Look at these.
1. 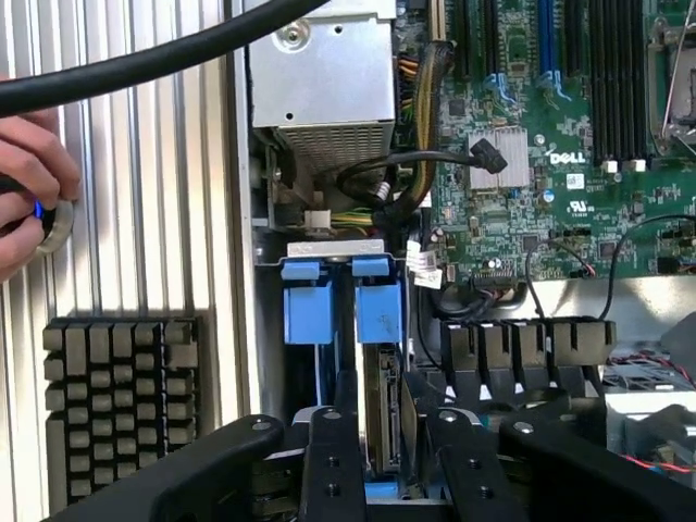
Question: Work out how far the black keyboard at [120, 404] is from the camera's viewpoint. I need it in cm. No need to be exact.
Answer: 33 cm

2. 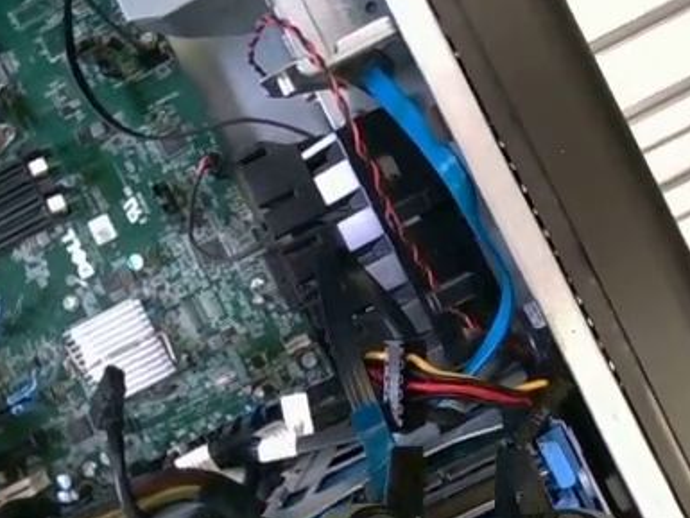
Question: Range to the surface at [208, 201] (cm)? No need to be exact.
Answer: 37 cm

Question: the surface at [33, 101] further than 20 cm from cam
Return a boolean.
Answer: True

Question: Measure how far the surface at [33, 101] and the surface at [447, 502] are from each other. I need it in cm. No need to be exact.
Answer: 30 cm

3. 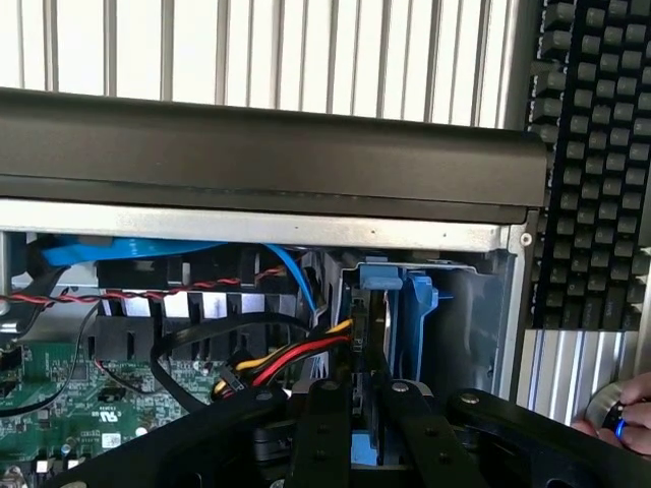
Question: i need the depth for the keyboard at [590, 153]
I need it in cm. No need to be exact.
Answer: 30 cm

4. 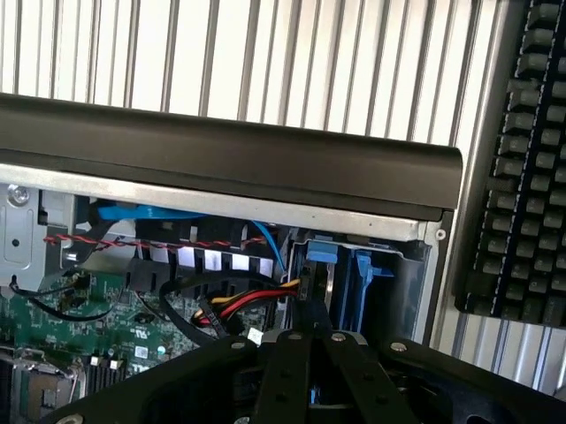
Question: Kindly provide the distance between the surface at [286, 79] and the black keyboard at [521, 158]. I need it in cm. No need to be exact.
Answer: 22 cm

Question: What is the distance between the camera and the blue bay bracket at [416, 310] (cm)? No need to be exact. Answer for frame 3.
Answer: 20 cm

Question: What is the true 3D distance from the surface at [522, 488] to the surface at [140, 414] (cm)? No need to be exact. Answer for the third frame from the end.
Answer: 29 cm

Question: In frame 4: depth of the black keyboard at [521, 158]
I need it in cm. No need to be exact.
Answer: 30 cm

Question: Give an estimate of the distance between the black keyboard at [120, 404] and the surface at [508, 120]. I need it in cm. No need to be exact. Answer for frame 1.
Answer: 37 cm

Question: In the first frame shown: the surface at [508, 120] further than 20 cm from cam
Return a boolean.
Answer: True

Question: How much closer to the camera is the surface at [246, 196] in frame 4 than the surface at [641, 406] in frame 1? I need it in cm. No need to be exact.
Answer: 7 cm

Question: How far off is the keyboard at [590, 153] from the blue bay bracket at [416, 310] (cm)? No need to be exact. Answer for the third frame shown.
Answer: 22 cm

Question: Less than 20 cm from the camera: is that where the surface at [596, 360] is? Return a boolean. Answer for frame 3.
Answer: False

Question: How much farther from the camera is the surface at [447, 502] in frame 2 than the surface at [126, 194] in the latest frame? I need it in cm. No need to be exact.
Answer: 5 cm

